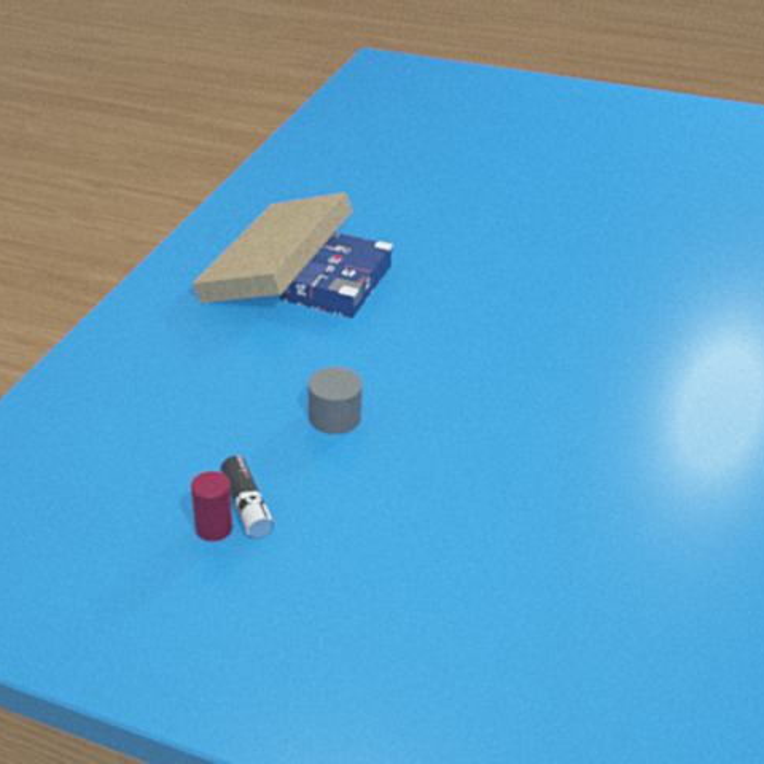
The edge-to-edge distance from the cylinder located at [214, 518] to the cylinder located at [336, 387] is 109 mm.
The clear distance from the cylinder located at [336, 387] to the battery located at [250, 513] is 67 mm.
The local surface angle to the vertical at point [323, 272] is 90 degrees.
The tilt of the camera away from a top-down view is 52 degrees.
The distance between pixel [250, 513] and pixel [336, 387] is 127 mm.
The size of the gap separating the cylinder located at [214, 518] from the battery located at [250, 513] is 5 mm.
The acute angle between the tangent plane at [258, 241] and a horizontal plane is 21 degrees.
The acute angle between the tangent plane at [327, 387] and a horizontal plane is 0 degrees.
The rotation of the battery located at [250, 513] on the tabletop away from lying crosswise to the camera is 67 degrees.
